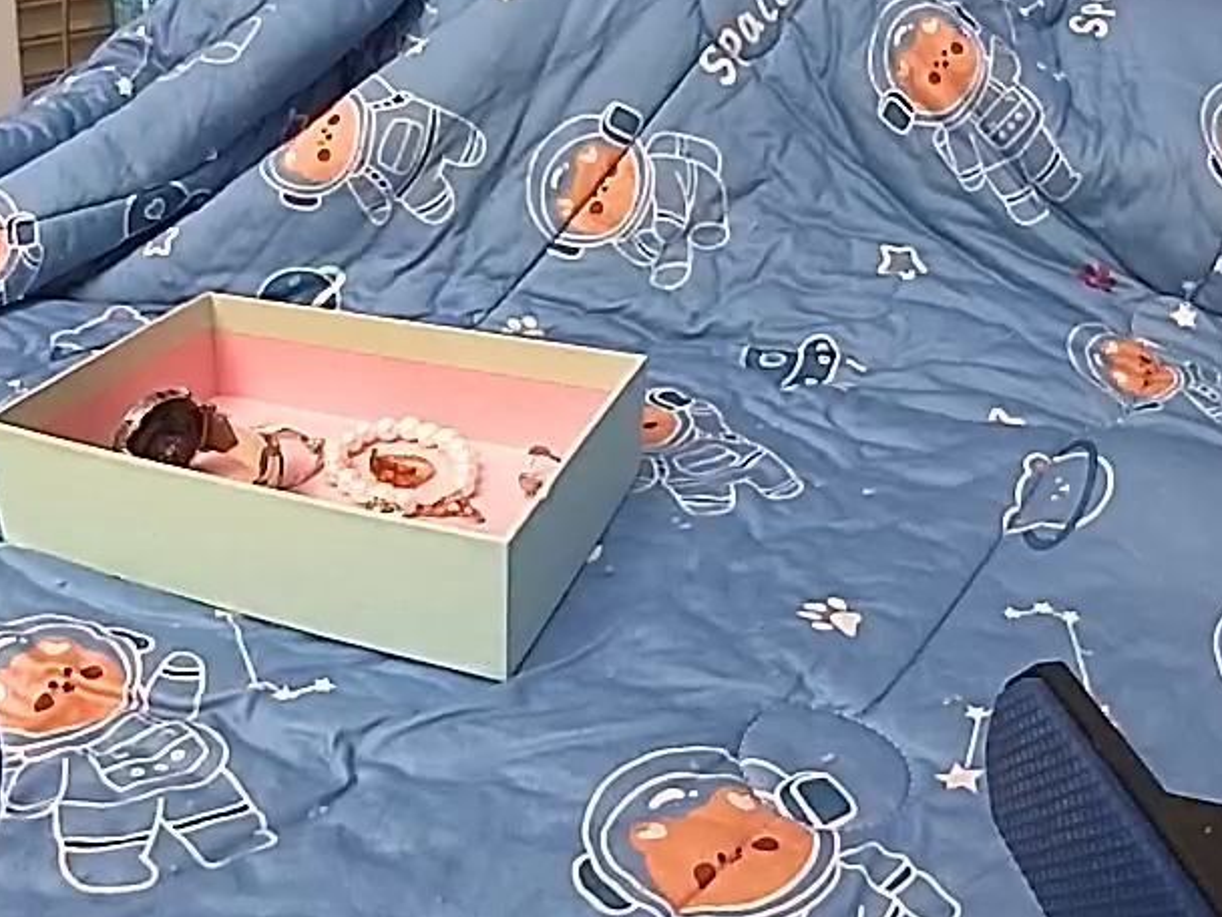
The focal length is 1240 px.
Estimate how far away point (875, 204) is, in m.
0.630
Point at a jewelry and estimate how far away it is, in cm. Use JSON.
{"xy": [406, 467], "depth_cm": 47.4}
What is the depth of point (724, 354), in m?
0.582
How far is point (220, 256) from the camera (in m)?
0.630
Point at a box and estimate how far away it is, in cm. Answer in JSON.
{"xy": [294, 560], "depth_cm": 36.6}
